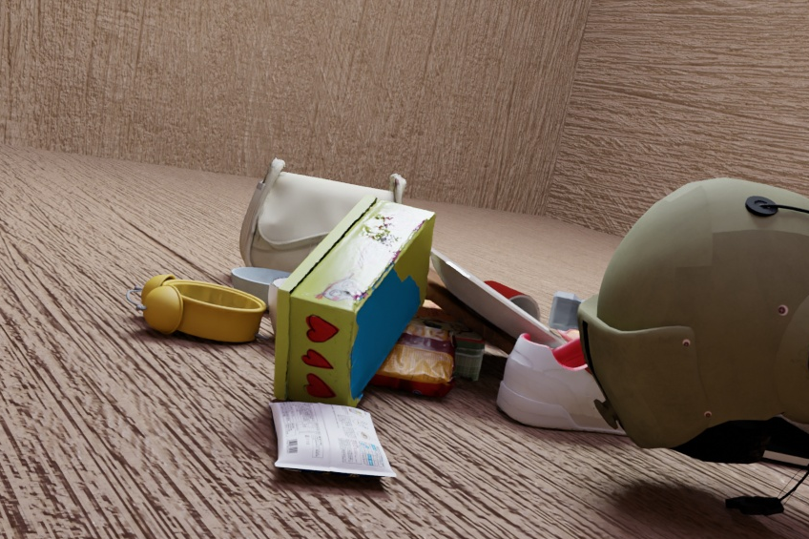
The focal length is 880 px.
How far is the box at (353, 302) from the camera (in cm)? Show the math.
Endpoints: (356, 205), (356, 405)
Actual size ≈ 19.2 cm
Apparent size = 405 - 205 = 200 px
Depth = focal length · actual size / apparent size = 880 · 19.2 / 200 = 84.5 cm
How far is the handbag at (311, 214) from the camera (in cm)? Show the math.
Endpoints: (249, 202), (402, 202)
Actual size ≈ 21.9 cm
Apparent size = 402 - 249 = 153 px
Depth = focal length · actual size / apparent size = 880 · 21.9 / 153 = 126.0 cm
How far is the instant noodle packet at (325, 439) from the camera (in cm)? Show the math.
Endpoints: (275, 463), (395, 473)
Actual size ≈ 9.5 cm
Apparent size = √((395 - 275)² + (473 - 463)²) = 120 px
Depth = focal length · actual size / apparent size = 880 · 9.5 / 120 = 69.7 cm
